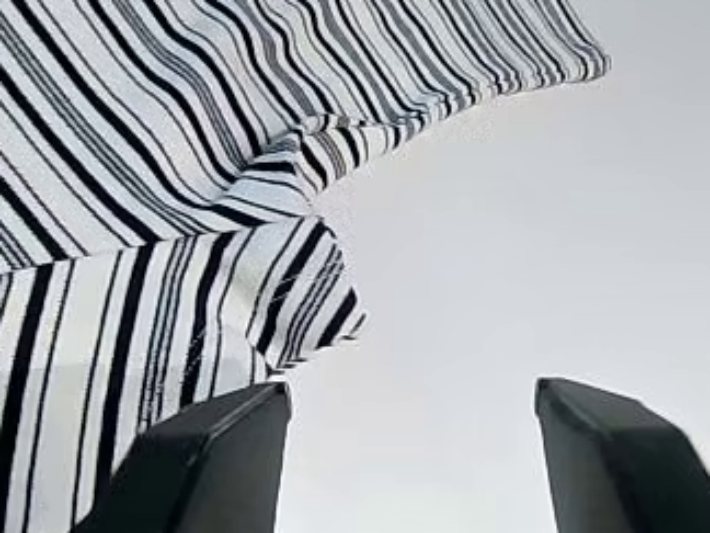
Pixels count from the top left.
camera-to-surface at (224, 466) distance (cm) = 7.5
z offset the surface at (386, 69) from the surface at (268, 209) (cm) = 6.1
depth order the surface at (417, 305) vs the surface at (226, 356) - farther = surface at (417, 305)
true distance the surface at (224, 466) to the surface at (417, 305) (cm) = 14.7
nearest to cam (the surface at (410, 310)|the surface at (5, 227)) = surface at (5, 227)
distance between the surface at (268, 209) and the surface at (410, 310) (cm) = 5.4
